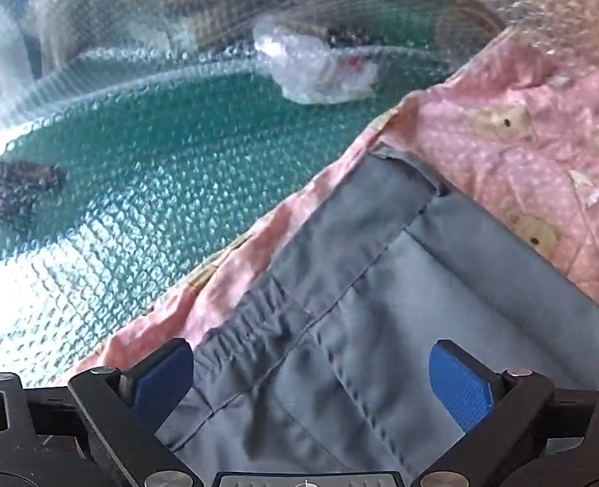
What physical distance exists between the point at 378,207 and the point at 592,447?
29.7cm

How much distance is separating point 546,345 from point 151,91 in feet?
1.314

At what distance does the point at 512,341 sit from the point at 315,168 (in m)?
0.216

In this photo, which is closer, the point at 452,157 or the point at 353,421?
the point at 353,421

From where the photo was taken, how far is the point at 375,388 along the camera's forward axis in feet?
0.869

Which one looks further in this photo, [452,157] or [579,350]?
[452,157]

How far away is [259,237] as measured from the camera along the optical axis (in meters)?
0.355

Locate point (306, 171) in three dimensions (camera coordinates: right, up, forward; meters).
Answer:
(0.006, 0.062, 0.397)

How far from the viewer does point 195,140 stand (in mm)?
411

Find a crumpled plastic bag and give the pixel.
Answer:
(321,66)

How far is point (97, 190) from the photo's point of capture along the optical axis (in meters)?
0.392

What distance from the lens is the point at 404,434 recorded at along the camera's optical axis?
252mm

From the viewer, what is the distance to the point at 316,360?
279 mm

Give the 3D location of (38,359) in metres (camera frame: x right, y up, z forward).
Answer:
(-0.205, -0.088, 0.316)

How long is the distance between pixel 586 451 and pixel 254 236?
31.0 centimetres

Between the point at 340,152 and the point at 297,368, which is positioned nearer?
the point at 297,368

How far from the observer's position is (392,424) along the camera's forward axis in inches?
10.06

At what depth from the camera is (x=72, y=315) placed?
336 mm
